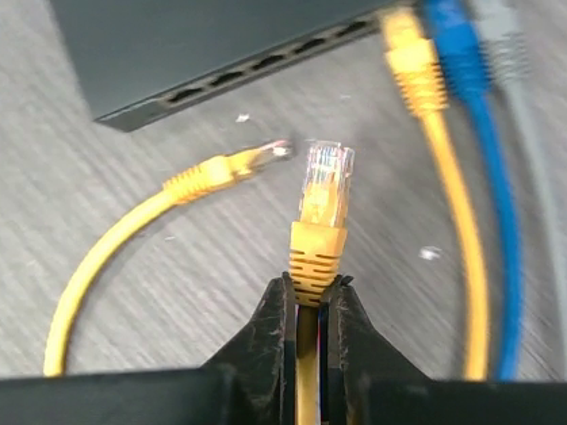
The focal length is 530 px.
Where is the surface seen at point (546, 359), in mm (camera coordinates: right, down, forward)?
(92, 51, 175)

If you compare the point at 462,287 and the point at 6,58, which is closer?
the point at 462,287

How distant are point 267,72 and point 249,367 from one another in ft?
0.412

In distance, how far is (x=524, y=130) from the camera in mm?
165

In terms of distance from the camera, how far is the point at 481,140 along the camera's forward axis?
16.7cm

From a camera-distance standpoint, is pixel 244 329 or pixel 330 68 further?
pixel 330 68

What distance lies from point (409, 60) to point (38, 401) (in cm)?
15.3

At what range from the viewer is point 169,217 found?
193 millimetres

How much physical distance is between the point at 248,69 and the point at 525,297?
12.3 cm

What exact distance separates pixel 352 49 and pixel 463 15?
0.127 feet

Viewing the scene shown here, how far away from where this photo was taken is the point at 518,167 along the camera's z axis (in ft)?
0.580

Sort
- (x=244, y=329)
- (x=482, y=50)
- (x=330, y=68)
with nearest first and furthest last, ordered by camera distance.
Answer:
(x=244, y=329) → (x=482, y=50) → (x=330, y=68)

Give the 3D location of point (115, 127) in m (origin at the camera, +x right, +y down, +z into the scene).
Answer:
(-0.056, -0.028, 0.184)

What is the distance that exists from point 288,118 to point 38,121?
0.298 ft

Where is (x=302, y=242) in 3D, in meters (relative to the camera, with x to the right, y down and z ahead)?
(0.005, 0.008, 0.134)

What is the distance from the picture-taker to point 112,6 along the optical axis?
169 millimetres

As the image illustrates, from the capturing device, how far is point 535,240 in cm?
17.6

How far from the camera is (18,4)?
0.200 meters

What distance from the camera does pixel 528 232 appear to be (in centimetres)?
17.6

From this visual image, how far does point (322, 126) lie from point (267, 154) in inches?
0.85

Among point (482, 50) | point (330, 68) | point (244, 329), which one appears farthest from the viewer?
point (330, 68)

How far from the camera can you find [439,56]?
0.166m

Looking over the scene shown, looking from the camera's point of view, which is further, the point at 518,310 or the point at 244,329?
the point at 518,310
